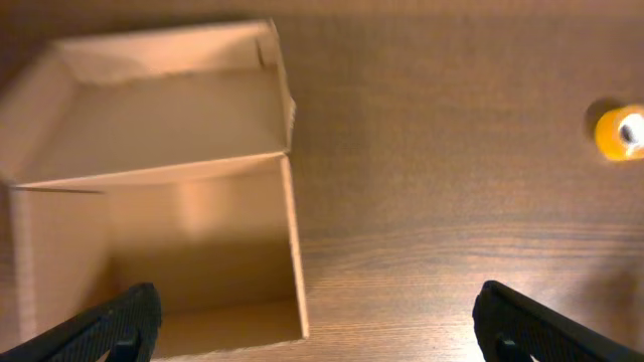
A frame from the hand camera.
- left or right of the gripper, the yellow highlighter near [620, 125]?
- right
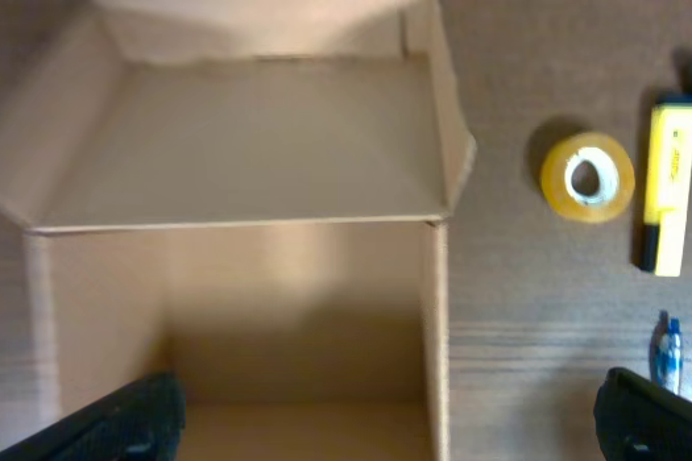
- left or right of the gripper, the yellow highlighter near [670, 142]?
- right
